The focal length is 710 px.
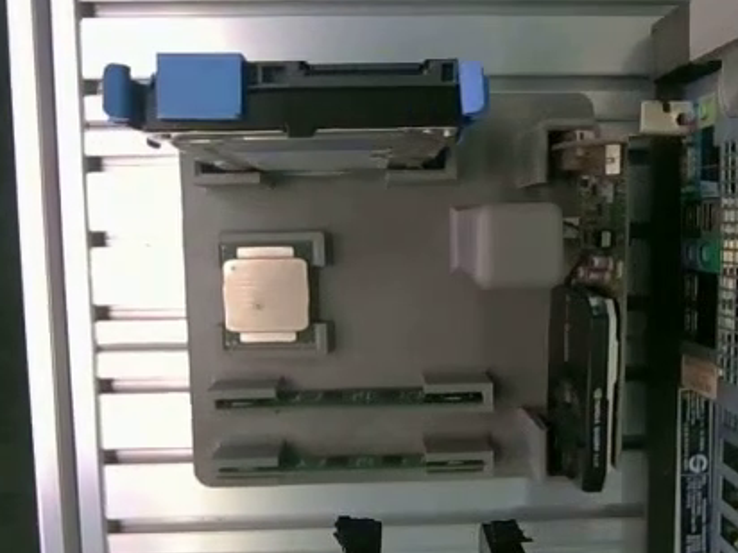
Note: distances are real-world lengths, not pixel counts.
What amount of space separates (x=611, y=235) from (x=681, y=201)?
80 millimetres

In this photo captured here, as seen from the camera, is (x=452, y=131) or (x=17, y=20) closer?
(x=452, y=131)

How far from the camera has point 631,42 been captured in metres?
0.373

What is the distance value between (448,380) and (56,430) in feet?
0.706

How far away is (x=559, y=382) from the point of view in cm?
33.9

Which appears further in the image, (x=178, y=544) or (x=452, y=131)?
(x=178, y=544)

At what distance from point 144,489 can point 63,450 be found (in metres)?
0.049

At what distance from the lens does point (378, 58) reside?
37.5 cm

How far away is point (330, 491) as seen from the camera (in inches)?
15.33

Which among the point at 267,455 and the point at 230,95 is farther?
the point at 267,455

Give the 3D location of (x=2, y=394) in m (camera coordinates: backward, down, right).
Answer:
(-1.232, 0.205, -0.631)

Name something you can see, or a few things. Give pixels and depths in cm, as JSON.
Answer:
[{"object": "ram", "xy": [353, 462], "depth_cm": 37.3}, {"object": "slatted tabletop", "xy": [147, 27], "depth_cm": 37.3}, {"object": "expansion card", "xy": [586, 382], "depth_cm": 30.8}, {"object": "blue-trimmed hard drive", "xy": [296, 115], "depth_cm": 22.2}, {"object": "grey tray", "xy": [400, 314], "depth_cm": 37.4}, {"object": "processor chip", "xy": [269, 294], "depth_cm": 36.1}]

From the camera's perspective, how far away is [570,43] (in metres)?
0.374

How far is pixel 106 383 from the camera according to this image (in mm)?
390

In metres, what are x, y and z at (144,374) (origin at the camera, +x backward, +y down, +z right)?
(-0.388, 0.054, -0.122)

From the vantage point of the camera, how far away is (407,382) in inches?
14.84

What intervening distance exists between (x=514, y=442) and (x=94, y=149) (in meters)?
0.274

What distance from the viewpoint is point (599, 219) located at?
1.044 ft
